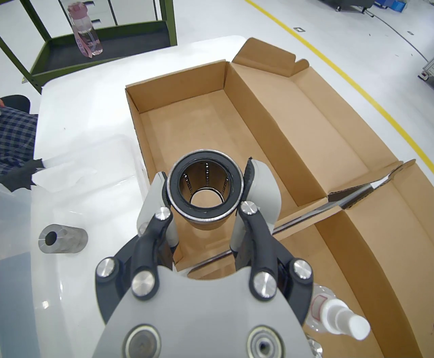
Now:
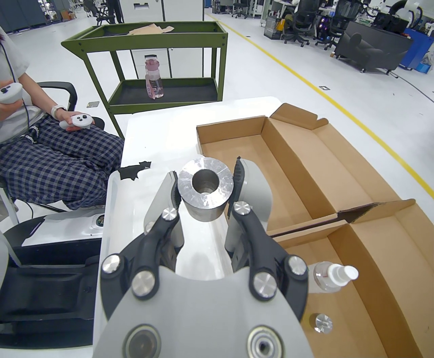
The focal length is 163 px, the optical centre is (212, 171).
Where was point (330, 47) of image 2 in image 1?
out of view
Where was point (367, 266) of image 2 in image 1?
[364, 261]
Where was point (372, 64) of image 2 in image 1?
[347, 3]
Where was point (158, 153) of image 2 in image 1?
[83, 132]
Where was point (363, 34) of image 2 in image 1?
out of view
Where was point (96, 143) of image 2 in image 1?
[14, 132]
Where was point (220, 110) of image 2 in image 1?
[168, 60]
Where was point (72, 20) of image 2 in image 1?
out of view
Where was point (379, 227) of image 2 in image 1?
[377, 202]
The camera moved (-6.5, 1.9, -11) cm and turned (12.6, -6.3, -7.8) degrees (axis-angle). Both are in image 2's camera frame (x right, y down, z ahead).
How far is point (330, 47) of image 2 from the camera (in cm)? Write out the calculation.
Same point in image 1: out of view, so can't triangulate
Estimated depth: about 304.1 cm
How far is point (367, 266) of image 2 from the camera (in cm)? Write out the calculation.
Same point in image 1: (364, 261)
Lens distortion: too large to triangulate
Estimated depth: about 24.4 cm
